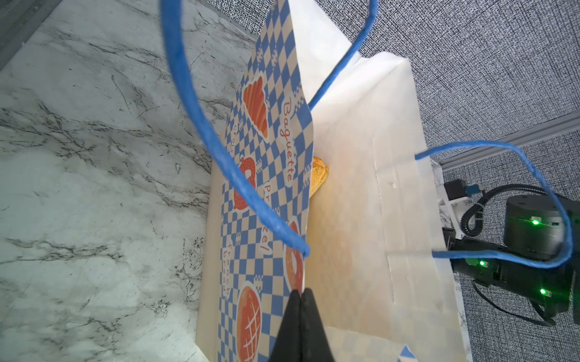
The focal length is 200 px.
The spot at pixel (426, 116) and the spot at pixel (101, 42) differ in depth, and the closer of them is the spot at pixel (101, 42).
When the spot at pixel (77, 181) and the spot at pixel (267, 52) are compared by camera distance, the farther is the spot at pixel (77, 181).
Relative to the camera, the spot at pixel (386, 17) sits at a depth of 44.0cm.
Checking the spot at pixel (422, 19) against the spot at pixel (76, 10), the farther from the camera turns out to be the spot at pixel (422, 19).
The spot at pixel (386, 17) lies at a distance from the spot at pixel (426, 116) of about 33.1cm.
